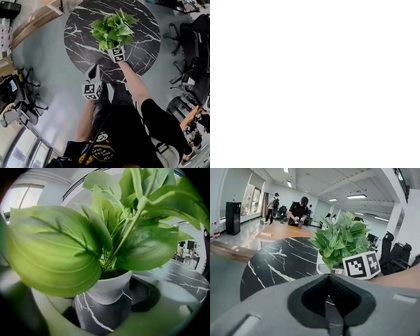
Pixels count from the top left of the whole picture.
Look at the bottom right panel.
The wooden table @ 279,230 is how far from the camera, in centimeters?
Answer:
135.9 centimeters or so.
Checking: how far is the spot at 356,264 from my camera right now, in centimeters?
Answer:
Roughly 16.3 centimeters.
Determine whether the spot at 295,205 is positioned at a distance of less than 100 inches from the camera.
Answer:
Yep.
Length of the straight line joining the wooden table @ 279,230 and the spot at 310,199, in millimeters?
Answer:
It comes to 4547 millimeters.
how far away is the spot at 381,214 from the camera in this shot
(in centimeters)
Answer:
That's 305.3 centimeters.
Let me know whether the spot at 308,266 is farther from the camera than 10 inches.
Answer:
Yep.
